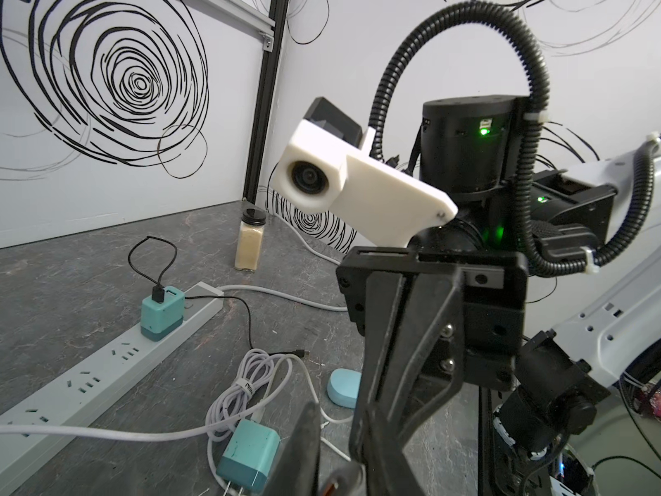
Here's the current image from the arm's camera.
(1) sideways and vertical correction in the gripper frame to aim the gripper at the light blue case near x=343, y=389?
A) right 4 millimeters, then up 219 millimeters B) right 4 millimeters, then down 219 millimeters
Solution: B
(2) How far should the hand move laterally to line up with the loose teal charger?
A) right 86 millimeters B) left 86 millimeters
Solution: B
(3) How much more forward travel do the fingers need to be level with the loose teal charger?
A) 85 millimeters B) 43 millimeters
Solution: A
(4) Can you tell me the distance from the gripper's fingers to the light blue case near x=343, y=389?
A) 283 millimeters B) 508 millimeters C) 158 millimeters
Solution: A
